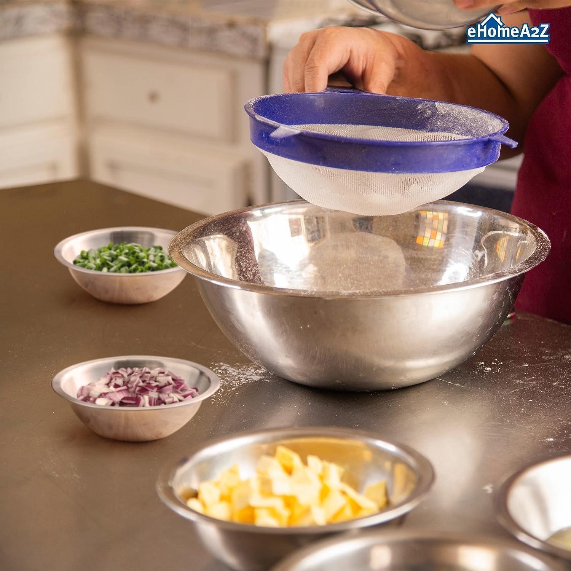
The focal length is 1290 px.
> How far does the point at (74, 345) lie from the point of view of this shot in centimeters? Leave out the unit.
104.0
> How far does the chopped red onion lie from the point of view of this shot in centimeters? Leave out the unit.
90.1
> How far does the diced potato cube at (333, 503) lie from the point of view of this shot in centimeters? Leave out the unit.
75.2
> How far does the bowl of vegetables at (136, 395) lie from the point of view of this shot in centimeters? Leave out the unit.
89.9
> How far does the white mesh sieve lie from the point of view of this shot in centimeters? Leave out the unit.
95.2
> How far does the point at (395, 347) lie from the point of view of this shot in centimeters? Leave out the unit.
92.2
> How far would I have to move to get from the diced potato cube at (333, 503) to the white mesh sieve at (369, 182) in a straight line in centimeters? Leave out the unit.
28.7
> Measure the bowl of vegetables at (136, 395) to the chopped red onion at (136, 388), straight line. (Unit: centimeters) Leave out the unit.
0.5
